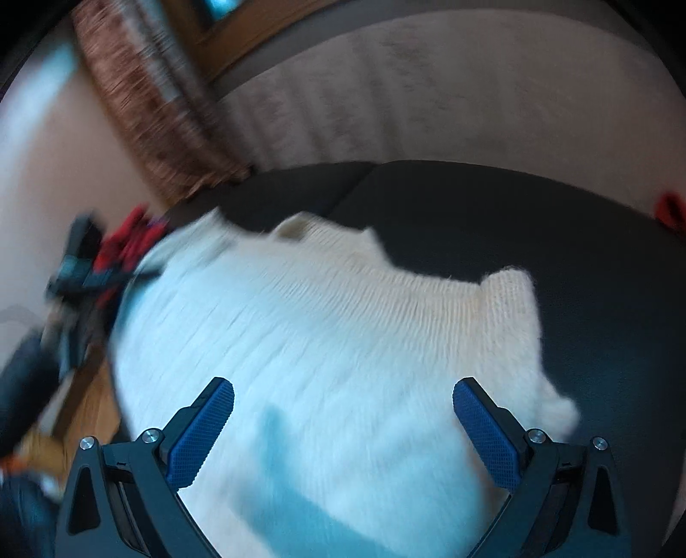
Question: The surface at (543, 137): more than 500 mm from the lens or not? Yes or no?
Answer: no

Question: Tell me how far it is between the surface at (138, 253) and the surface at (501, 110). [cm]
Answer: Around 66.8 cm, point to point.

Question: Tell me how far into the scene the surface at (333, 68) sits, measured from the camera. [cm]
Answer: Its depth is about 30.3 cm.

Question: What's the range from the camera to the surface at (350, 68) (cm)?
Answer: Close to 29.2 cm.

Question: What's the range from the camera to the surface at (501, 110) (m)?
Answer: The surface at (501, 110) sits about 0.229 m away.

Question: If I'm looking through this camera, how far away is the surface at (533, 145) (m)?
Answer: I'd estimate 0.234 m.

